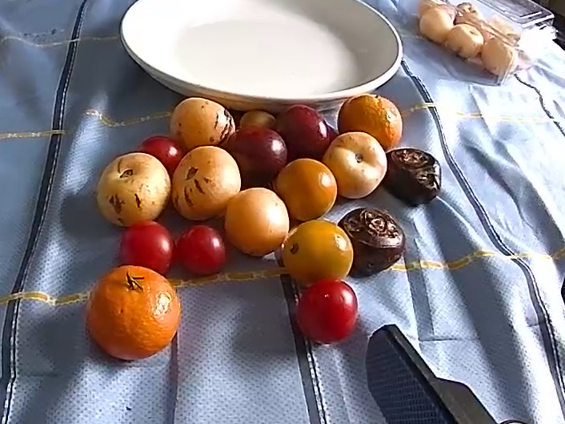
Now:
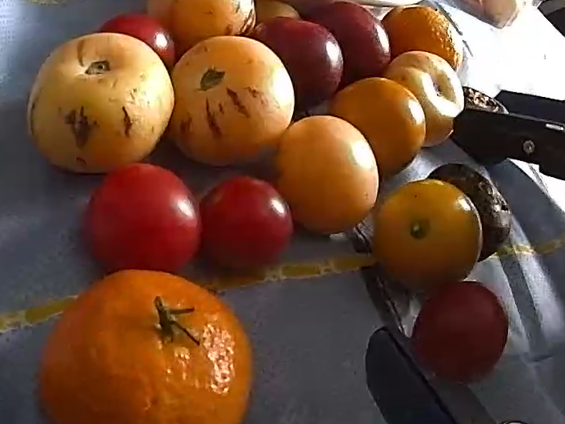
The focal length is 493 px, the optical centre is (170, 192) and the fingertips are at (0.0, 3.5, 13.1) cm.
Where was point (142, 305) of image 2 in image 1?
[125, 277]
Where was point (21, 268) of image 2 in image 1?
[90, 272]
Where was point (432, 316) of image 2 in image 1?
[305, 298]
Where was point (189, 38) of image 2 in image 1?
[188, 147]
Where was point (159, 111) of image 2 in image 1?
[157, 193]
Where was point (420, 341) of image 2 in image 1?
[299, 314]
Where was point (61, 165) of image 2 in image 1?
[113, 222]
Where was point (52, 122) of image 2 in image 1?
[104, 202]
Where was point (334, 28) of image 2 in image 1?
[284, 129]
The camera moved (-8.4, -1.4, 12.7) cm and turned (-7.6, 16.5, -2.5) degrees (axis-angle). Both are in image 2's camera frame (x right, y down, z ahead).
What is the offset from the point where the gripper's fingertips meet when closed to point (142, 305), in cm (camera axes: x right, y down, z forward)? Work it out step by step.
In image 1: (125, 277)
Lens distortion: small
Corrected for the turn = (125, 277) rotated by (7.6, -16.5, 2.5) degrees = (-27, 209)
Disparity in x = -27 - 142 = -169 px
Pixels from centre = -27 - 170 = -197 px
Depth = (focal length * move right - pixels from centre * move ahead) / disparity = (493 * (-8.4) - (-197) * 12.7) / (-169) = (-4141.2 - (-2501.9)) / (-169) = -1639.3 / (-169) = 9.7 cm
Right of the camera = (x - centre x) * depth / focal length = (142 - 170) * 9.7 / 493 = -0.6 cm
Down from the camera = (y - centre y) * depth / focal length = (305 - 192) * 9.7 / 493 = 2.2 cm
Offset = (right, down, depth) - fingertips = (-0.6, 2.2, 9.7) - (0.0, 3.5, 13.1) = (-0.6, -1.3, -3.4) cm
Between the fingers? no
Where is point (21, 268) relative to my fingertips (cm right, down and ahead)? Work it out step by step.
In image 1: (90, 272)
Lens distortion: small
Corrected for the turn = (90, 272) rotated by (7.6, -16.5, 2.5) degrees = (-68, 203)
Disparity in x = -68 - 21 = -89 px
Pixels from centre = -68 - 170 = -238 px
Depth = (focal length * move right - pixels from centre * move ahead) / disparity = (493 * (-8.4) - (-238) * 12.7) / (-89) = (-4141.2 - (-3022.6)) / (-89) = -1118.6 / (-89) = 12.6 cm
Right of the camera ≈ -4.0 cm
Down from the camera ≈ 2.0 cm
Offset = (right, down, depth) - fingertips = (-4.0, 2.0, 12.6) - (0.0, 3.5, 13.1) = (-4.0, -1.5, -0.5) cm
Between the fingers? maybe
